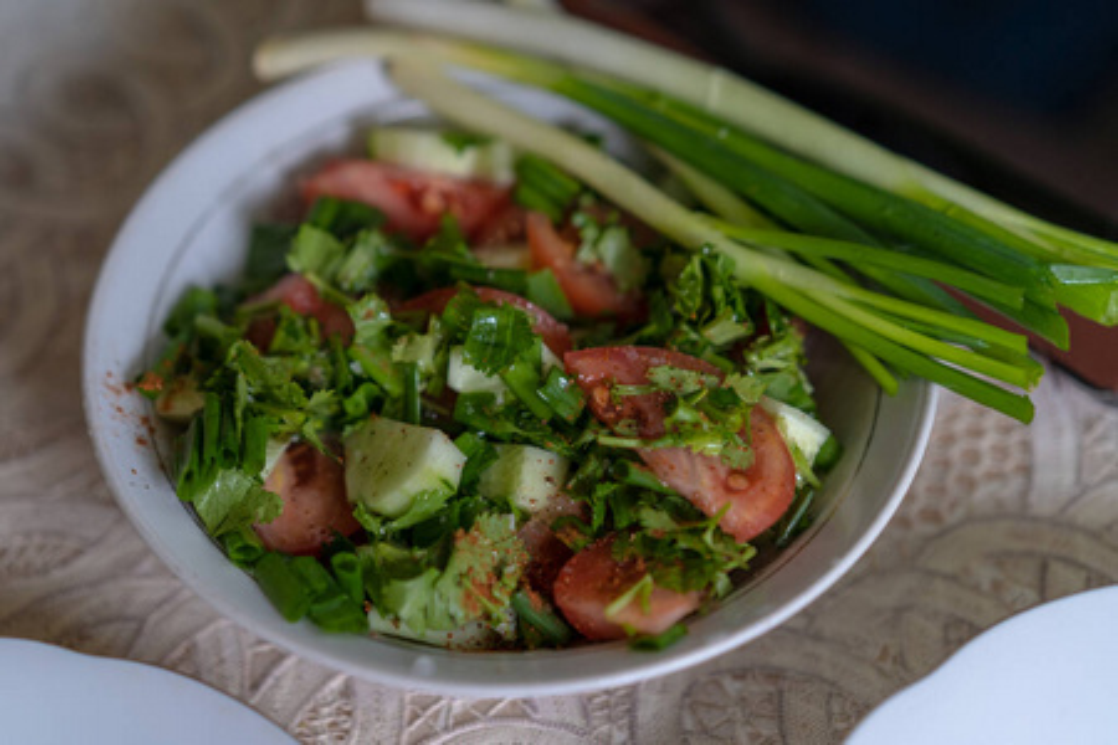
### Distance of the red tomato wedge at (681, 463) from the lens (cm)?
30.5 centimeters

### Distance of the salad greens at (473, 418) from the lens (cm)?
31.8 centimeters

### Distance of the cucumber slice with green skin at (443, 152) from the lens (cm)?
39.4 centimeters

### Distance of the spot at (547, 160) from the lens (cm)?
38.9 centimeters

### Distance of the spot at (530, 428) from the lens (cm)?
31.8 centimeters

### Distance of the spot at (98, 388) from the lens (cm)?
32.6 centimeters

